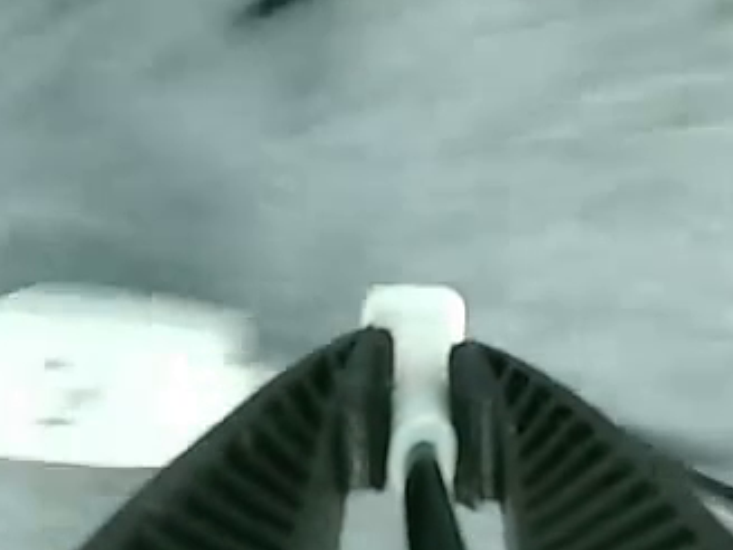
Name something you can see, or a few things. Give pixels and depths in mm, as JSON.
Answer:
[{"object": "small white plug", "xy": [412, 316], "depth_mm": 143}]

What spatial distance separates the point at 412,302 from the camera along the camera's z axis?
146mm

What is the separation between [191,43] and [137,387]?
2.68 inches

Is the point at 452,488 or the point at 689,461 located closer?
the point at 452,488

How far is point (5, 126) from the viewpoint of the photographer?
0.705 ft

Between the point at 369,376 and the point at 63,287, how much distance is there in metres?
0.122

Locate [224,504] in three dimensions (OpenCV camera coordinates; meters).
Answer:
(-0.013, 0.021, 0.100)

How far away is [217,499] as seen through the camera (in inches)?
3.97

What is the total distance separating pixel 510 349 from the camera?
0.209 meters

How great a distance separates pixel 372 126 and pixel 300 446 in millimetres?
102

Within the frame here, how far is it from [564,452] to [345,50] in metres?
0.114

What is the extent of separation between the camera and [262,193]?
20.9 centimetres

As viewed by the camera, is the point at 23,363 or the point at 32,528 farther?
the point at 32,528

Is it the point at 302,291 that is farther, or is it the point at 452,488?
the point at 302,291

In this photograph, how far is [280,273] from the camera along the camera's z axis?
0.214 metres

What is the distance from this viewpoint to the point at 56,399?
209 mm

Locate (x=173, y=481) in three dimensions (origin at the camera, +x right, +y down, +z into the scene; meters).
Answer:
(-0.018, 0.019, 0.102)

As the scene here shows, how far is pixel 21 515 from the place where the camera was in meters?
0.241
